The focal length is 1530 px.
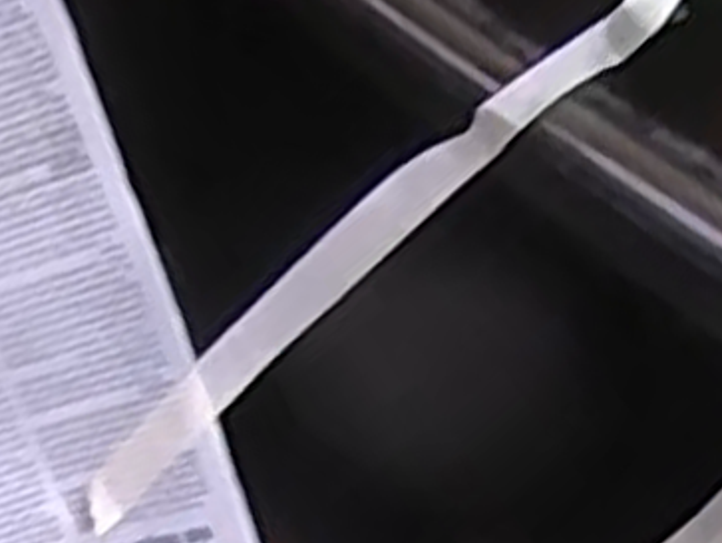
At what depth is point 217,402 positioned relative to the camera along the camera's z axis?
552 millimetres

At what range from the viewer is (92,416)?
22.38 inches

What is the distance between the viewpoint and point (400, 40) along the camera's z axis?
31.85 inches

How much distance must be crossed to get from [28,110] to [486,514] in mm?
504

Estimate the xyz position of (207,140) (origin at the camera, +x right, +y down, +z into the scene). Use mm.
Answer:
(-84, -72, 840)

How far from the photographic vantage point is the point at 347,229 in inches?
20.31

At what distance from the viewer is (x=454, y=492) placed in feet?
3.136

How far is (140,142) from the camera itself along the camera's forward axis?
84.2cm

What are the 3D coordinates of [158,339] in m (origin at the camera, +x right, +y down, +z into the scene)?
(-0.073, 0.024, 0.554)

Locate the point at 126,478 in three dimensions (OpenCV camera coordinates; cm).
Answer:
(-8.7, 7.7, 57.1)

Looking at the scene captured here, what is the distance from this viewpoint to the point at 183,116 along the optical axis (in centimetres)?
82.9

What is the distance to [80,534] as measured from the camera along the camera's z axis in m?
0.581

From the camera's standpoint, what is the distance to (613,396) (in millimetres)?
927
